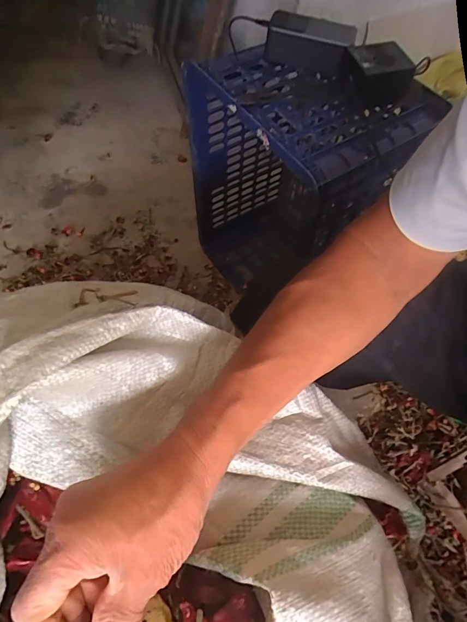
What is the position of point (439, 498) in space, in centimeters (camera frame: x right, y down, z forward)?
(37.7, 34.4, 68.4)

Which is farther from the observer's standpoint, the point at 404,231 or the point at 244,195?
the point at 244,195

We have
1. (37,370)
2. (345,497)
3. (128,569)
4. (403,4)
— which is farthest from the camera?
(403,4)

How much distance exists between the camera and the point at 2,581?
0.32m

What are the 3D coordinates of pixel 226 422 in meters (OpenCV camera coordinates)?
(-0.004, 0.073, 0.244)

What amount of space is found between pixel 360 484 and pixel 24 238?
1031mm

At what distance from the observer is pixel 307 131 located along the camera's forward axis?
1.733ft

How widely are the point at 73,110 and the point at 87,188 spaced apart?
41.9cm

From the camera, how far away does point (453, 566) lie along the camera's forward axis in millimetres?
645

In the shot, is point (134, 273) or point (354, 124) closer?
point (354, 124)

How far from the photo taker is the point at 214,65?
1.955ft

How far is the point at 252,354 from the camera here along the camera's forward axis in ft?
0.89

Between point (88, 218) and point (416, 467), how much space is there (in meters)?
0.98

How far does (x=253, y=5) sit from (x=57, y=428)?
1.17 meters

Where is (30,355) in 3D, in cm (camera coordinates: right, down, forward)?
(-12.7, 2.8, 23.3)

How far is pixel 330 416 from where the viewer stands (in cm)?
35.5

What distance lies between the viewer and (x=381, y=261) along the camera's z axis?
300 mm

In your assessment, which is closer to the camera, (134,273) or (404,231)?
(404,231)

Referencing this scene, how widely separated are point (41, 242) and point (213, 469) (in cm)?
97.0

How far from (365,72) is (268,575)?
59.4 cm

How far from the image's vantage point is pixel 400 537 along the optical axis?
1.207 feet

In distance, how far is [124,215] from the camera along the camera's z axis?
3.440 ft

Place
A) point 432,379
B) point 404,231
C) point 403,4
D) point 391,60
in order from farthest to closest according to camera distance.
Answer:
point 403,4, point 391,60, point 432,379, point 404,231
